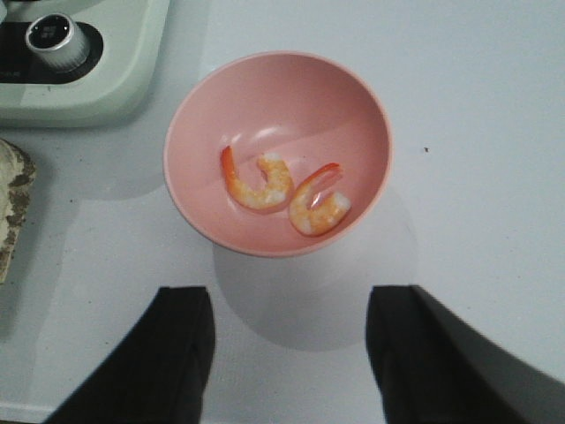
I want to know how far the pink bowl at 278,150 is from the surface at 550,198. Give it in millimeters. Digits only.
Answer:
187
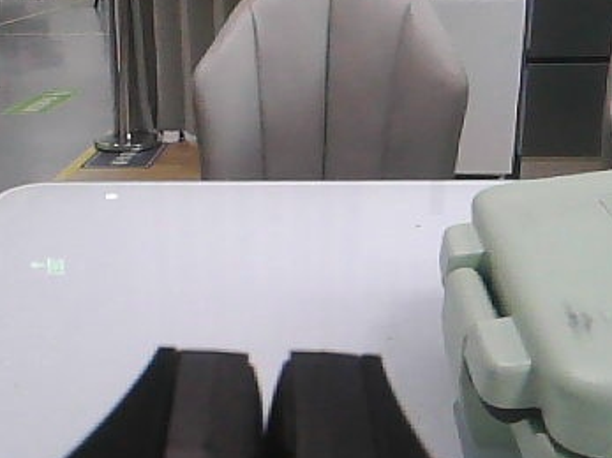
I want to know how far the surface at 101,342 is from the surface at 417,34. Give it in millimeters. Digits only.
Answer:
1065
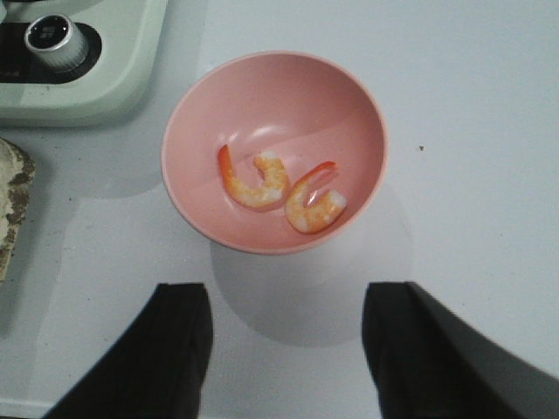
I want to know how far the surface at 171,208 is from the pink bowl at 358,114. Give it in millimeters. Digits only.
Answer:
148
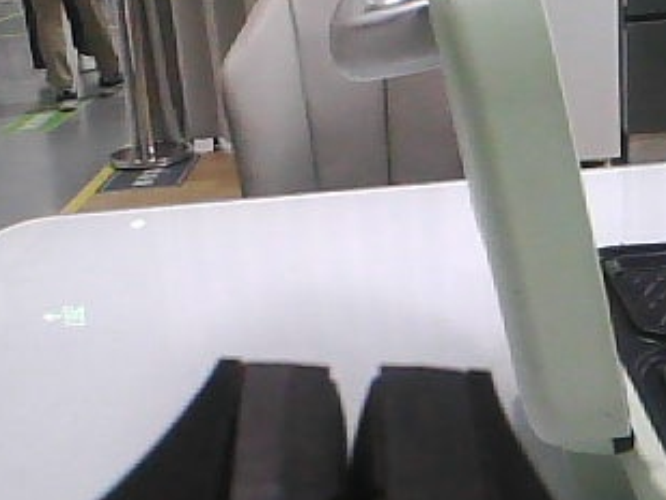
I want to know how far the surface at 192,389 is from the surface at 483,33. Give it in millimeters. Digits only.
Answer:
360
